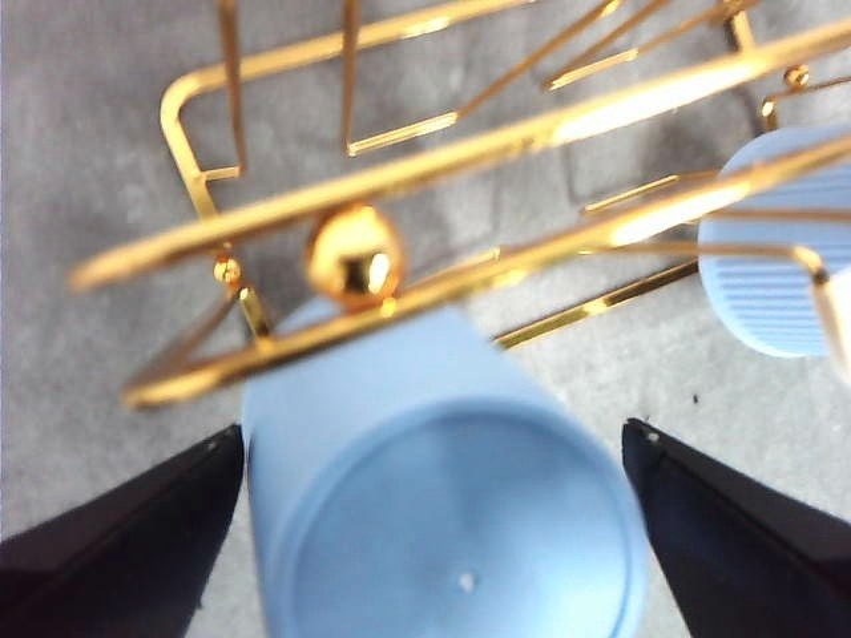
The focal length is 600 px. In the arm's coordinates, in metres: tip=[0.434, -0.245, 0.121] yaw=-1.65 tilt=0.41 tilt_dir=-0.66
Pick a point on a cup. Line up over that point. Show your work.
Cup: at (439, 519)
Going straight down, the gripper lands at: (435, 441)
Offset right in the image: about -0.008 m
Offset up in the image: about -0.004 m
Image right, in the arm's axes = (cos(yaw), sin(yaw)) = (cos(-1.65), sin(-1.65)) = (-0.079, -0.997)
Image up, in the arm's axes = (-sin(yaw), cos(yaw)) = (0.997, -0.079)
Move = offset right * image right + offset up * image up = -0.008 * (-0.079, -0.997) + (-0.004) * (0.997, -0.079) = (-0.003, 0.008) m
Goal = tip + move = (0.434, -0.245) + (-0.003, 0.008) = (0.431, -0.237) m
Length of the move = sqrt((-0.003)^2 + 0.008^2) = 0.009 m
Lined up before the move (within 0.02 m)? 0.009 < 0.02, so yes
